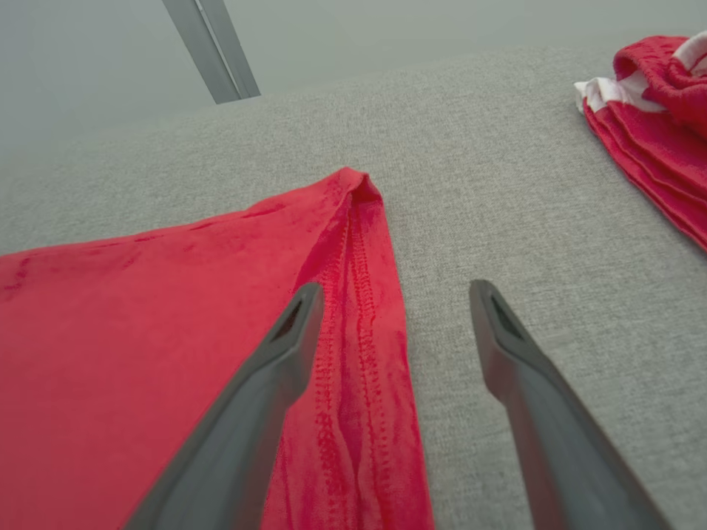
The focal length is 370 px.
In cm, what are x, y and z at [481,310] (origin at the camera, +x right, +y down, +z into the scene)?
(3.3, 1.2, 9.2)

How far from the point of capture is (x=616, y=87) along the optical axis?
0.18 meters

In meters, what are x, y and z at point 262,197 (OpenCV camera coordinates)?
(-0.048, -0.036, 0.198)

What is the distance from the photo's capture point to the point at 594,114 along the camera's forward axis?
0.603ft

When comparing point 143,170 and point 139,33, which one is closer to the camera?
point 143,170

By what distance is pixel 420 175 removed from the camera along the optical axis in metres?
0.19

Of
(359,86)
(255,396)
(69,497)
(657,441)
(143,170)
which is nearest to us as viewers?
(255,396)

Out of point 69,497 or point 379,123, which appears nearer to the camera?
point 69,497

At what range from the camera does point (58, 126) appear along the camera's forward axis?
62.1 cm

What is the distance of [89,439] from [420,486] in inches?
4.56

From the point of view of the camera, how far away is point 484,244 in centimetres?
15.3

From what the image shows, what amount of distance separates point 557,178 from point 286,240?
0.436ft

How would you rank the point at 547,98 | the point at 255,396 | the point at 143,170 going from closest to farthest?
the point at 255,396
the point at 547,98
the point at 143,170

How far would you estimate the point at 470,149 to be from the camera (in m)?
0.20

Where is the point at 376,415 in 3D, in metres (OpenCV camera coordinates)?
(0.008, 0.049, 0.117)

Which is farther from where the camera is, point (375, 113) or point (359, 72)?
point (359, 72)

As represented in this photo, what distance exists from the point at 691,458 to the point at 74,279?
25.2cm

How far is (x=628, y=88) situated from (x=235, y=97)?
1.829ft

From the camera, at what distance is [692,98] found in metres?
0.14

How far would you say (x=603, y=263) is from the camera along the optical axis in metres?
0.14

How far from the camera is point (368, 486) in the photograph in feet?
0.35

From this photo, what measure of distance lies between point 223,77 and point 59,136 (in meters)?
0.31

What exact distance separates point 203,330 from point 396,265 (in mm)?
83
